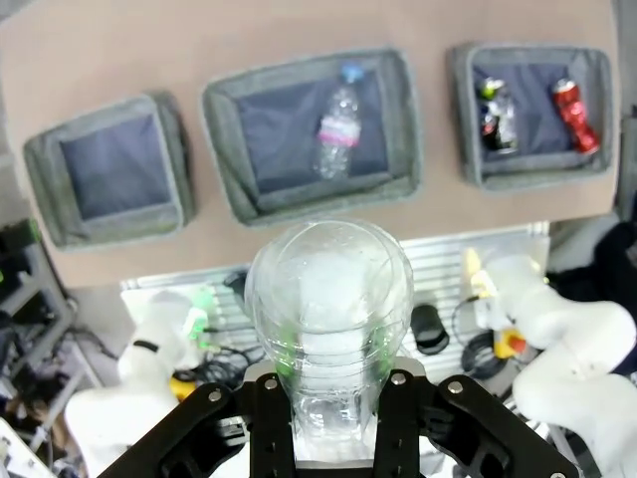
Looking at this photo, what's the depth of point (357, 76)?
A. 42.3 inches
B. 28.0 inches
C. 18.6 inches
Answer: C
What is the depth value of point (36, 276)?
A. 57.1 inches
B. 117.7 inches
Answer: A
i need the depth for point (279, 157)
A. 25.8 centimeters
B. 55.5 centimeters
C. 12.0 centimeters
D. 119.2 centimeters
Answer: B
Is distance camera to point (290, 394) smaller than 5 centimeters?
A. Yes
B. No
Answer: B
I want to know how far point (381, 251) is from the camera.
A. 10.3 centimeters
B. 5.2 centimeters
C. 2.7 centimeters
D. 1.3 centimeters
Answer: A
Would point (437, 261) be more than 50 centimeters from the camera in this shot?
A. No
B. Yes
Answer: B
